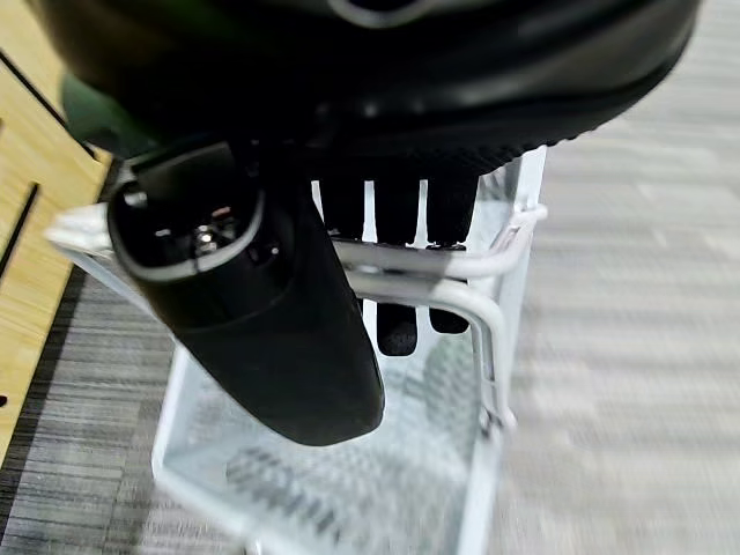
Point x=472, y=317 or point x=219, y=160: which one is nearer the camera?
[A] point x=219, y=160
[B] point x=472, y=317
A
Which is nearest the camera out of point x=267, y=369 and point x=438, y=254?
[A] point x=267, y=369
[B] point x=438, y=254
A
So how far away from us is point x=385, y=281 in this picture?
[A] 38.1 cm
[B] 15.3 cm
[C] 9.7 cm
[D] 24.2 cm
C
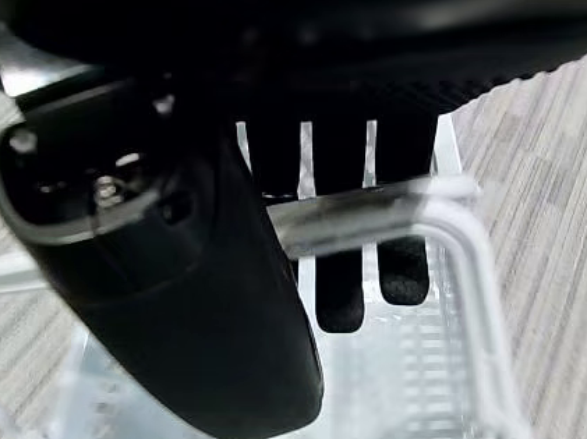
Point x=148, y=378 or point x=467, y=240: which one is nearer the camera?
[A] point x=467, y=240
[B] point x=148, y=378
B
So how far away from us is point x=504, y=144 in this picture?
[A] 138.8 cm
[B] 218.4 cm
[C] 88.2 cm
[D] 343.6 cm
C
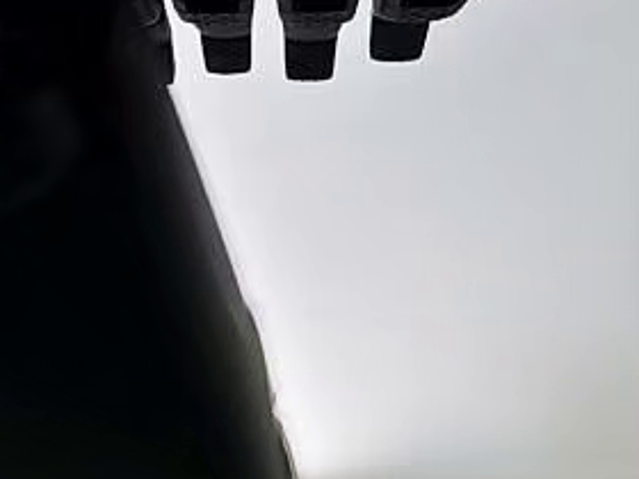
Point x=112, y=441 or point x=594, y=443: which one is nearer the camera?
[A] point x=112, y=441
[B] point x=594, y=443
A
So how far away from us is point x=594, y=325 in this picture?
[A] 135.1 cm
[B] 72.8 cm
B
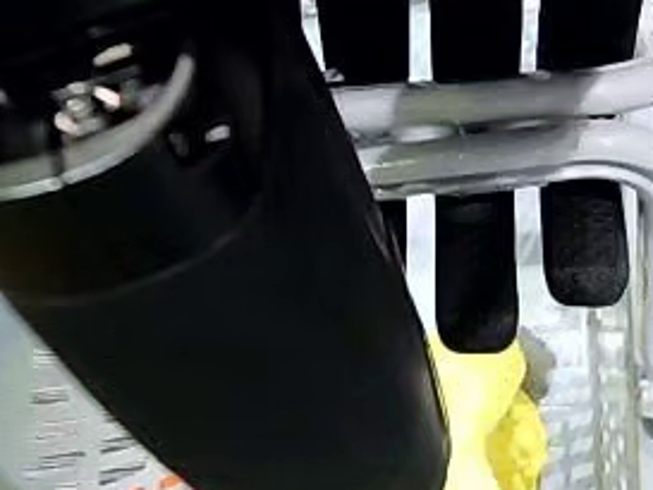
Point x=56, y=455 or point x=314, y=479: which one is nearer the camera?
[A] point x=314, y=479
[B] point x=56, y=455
A
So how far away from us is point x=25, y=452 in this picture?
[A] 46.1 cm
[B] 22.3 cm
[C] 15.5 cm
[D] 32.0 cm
D
